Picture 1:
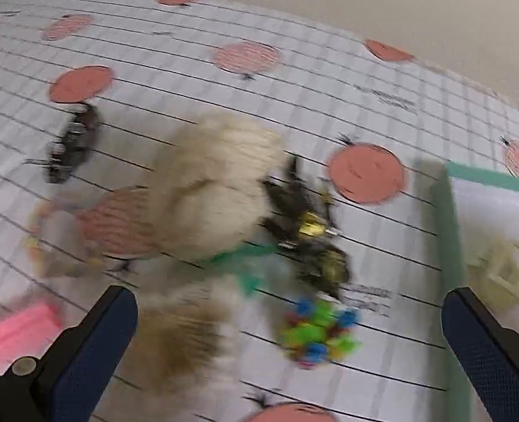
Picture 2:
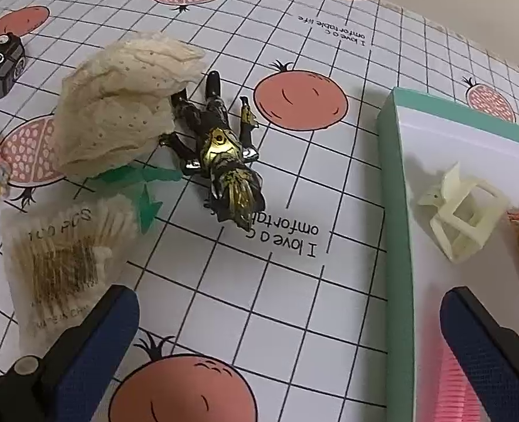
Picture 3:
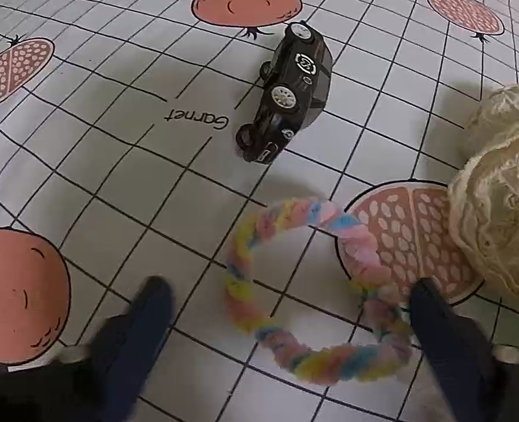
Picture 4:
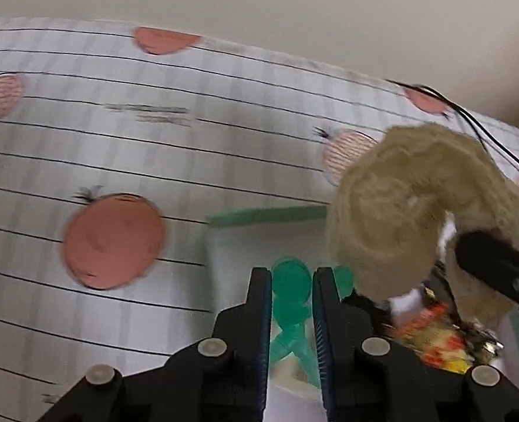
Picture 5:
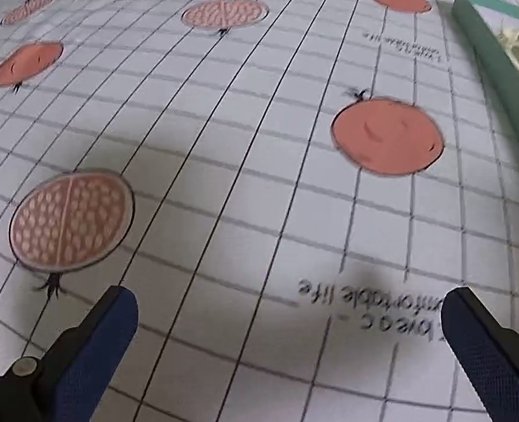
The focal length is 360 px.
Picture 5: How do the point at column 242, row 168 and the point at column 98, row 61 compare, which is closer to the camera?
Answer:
the point at column 242, row 168
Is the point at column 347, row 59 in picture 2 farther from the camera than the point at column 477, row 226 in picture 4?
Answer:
yep
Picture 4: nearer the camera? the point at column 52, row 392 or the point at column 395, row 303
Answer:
the point at column 52, row 392
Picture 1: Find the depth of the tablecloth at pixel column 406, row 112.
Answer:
330 millimetres
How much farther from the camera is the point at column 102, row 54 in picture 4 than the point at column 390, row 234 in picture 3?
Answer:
144 millimetres
